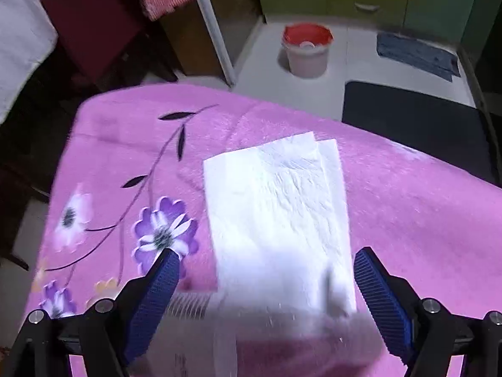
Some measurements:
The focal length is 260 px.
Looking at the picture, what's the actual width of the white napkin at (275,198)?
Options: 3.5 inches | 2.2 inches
3.5 inches
